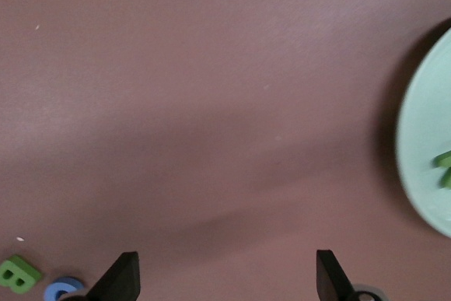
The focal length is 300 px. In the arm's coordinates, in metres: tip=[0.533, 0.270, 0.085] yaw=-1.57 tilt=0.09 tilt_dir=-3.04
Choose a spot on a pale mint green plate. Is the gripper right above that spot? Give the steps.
Pale mint green plate: pixel (446, 113)
Where the gripper would land: (232, 194)
Offset right in the image ≈ 0.174 m
Offset up in the image ≈ 0.065 m
Image right, in the arm's axes = (cos(yaw), sin(yaw)) = (cos(-1.57), sin(-1.57)) = (0.001, -1.000)
Image up, in the arm's axes = (-sin(yaw), cos(yaw)) = (1.000, 0.001)
Move = offset right · image right + offset up · image up = 0.174 · (0.001, -1.000) + 0.065 · (1.000, 0.001) = (0.065, -0.174) m
Goal = tip + move = (0.533, 0.270) + (0.065, -0.174) = (0.598, 0.096) m
Distance to move = √(0.065² + (-0.174)²) = 0.186 m
Lined up (within 0.02 m)? 0.186 ≥ 0.02, so no
